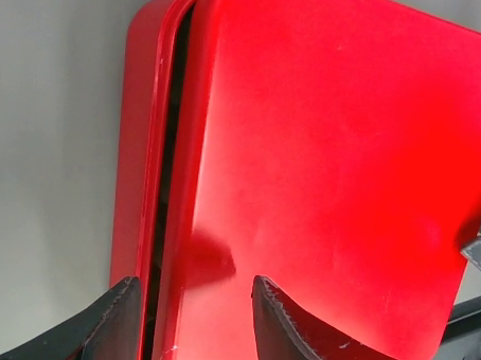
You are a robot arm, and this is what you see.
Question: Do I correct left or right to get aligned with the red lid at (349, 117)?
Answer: right

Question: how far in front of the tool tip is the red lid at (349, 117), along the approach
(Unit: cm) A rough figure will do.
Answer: 6 cm

